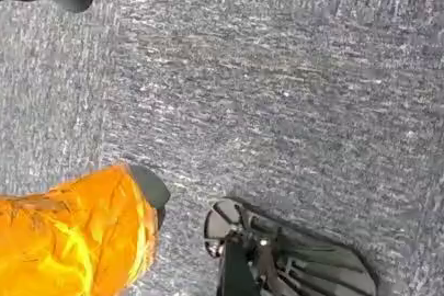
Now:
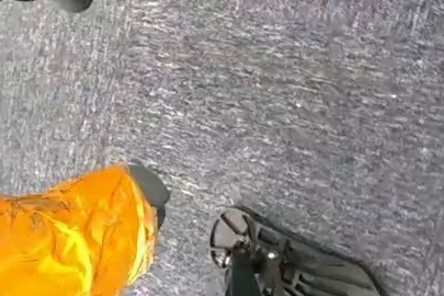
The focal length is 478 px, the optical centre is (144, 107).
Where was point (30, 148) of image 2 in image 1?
[24, 148]
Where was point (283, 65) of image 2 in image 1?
[270, 55]
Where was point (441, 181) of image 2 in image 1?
[427, 163]
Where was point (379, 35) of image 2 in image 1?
[363, 22]
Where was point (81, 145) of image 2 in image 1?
[74, 143]
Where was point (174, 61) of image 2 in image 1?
[164, 56]
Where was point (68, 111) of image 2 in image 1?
[61, 109]
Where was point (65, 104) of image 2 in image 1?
[57, 103]
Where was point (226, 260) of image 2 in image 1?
[219, 249]
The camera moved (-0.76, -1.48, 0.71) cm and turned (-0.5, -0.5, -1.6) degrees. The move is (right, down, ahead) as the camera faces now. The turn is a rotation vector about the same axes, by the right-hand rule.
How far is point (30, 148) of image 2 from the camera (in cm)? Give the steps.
Match in image 1: (24, 148)
Lens distortion: small
Without the rotation = (24, 148) rotated by (0.5, 0.5, 1.6) degrees = (27, 140)
Shift in y = 140 - 148 = -8 px, too small to triangulate
Depth: about 93.2 cm
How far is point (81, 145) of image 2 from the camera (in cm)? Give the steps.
Match in image 1: (74, 143)
Lens distortion: small
Without the rotation = (74, 143) rotated by (0.5, 0.5, 1.6) degrees = (77, 137)
Shift in y = 137 - 145 = -8 px, too small to triangulate
Depth: about 85.2 cm
